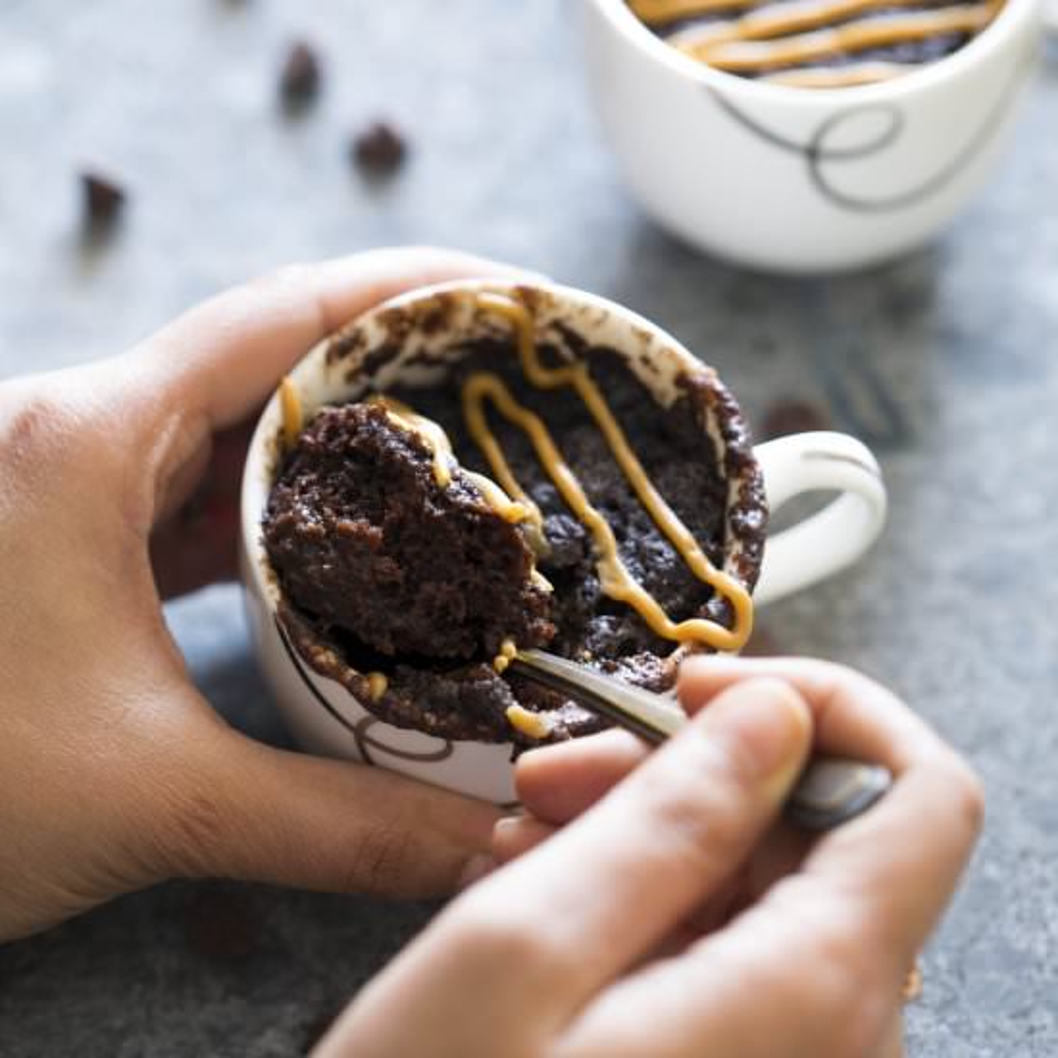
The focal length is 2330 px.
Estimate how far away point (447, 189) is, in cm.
56.8
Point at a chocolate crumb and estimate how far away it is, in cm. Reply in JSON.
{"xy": [299, 75], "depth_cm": 57.8}
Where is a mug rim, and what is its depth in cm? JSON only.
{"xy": [570, 297], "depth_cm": 43.1}
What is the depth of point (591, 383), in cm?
43.7
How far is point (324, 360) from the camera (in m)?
0.427
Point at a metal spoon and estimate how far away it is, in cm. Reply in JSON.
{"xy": [664, 720], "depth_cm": 37.0}
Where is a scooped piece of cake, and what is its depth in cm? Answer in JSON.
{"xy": [403, 541], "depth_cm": 39.5}
